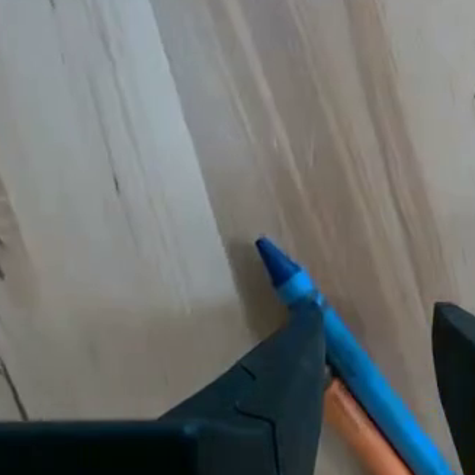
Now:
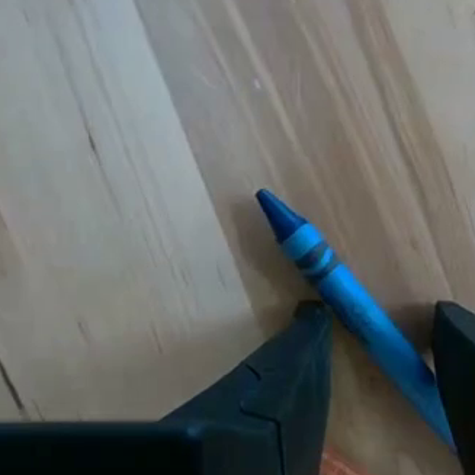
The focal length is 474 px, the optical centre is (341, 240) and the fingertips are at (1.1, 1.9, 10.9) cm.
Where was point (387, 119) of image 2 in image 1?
[387, 182]
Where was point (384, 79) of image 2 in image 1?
[388, 146]
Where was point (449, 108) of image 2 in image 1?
[445, 179]
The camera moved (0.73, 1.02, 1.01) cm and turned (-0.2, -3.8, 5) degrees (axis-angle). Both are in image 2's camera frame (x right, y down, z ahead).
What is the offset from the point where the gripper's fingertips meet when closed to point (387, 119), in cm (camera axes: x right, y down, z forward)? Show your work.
Match in image 1: (387, 182)
Lens distortion: small
With the camera's turn undone = (387, 182) rotated by (0.2, 3.8, -5) degrees = (414, 175)
Shift in y = 175 − 119 = 56 px
Pixels from centre = 175 − 240 = -65 px
Depth = (focal length × move down − pixels from centre × move ahead) ÷ shift = (474 × 1.02 − (-65) × 1.01) ÷ 56 = (483.48 − (-65.65)) ÷ 56 = 549.13 ÷ 56 = 9.8 cm
Right of the camera = (x − centre x) × depth ÷ focal length = (387 − 341) × 9.8 ÷ 474 = 1.0 cm
Down from the camera = (y − centre y) × depth ÷ focal length = (119 − 240) × 9.8 ÷ 474 = -2.5 cm
From the fingertips = (right, down, depth) − fingertips = (1.0, -2.5, 9.8) − (1.1, 1.9, 10.9) = (-0.1, -4.4, -1.1) cm
Would the fingertips close on that exact spot? no
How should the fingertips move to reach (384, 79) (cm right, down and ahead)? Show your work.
Match in image 1: (388, 146)
Lens distortion: small
With the camera's turn undone = (388, 146) rotated by (0.2, 3.8, -5) degrees = (411, 138)
Shift in y = 138 − 79 = 59 px
Pixels from centre = 138 − 240 = -102 px
Depth = (focal length × move down − pixels from centre × move ahead) ÷ shift = (474 × 1.02 − (-102) × 1.01) ÷ 59 = (483.48 − (-103.02)) ÷ 59 = 586.5 ÷ 59 = 9.9 cm
Right of the camera = (x − centre x) × depth ÷ focal length = (384 − 341) × 9.9 ÷ 474 = 0.9 cm
Down from the camera = (y − centre y) × depth ÷ focal length = (79 − 240) × 9.9 ÷ 474 = -3.4 cm
From the fingertips = (right, down, depth) − fingertips = (0.9, -3.4, 9.9) − (1.1, 1.9, 10.9) = (-0.2, -5.3, -1.0) cm
Would the fingertips close on that exact spot? no
